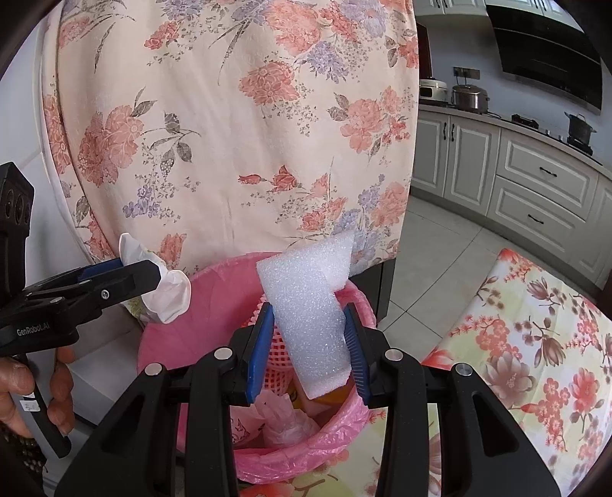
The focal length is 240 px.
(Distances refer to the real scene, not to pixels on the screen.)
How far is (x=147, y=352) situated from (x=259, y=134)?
0.314 m

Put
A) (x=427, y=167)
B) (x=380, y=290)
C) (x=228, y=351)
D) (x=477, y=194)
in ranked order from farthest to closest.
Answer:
1. (x=427, y=167)
2. (x=477, y=194)
3. (x=380, y=290)
4. (x=228, y=351)

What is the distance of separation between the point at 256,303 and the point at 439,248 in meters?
1.304

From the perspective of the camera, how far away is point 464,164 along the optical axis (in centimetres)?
128.6

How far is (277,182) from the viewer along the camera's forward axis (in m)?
0.359

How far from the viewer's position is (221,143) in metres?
0.288

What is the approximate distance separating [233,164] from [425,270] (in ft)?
3.798

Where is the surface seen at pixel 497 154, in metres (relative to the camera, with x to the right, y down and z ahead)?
(1.199, -0.620, 1.033)

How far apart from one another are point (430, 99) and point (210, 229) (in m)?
1.898

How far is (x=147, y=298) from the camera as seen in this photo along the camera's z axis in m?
0.116

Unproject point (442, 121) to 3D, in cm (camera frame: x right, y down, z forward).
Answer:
(93.8, -91.3, 125.1)

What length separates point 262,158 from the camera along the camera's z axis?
328 mm

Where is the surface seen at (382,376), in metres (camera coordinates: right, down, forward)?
(0.026, 0.043, 0.071)

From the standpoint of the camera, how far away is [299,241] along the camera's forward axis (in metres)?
0.432

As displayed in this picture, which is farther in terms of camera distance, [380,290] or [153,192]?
[380,290]

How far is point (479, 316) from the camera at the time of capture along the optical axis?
0.243 meters

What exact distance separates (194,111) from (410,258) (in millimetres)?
1274

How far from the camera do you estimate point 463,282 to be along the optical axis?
3.428 ft

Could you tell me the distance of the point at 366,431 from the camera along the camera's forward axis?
17.2 cm

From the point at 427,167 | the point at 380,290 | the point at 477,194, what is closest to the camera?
the point at 380,290

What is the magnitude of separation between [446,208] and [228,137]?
5.809 feet

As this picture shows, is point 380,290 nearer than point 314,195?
No
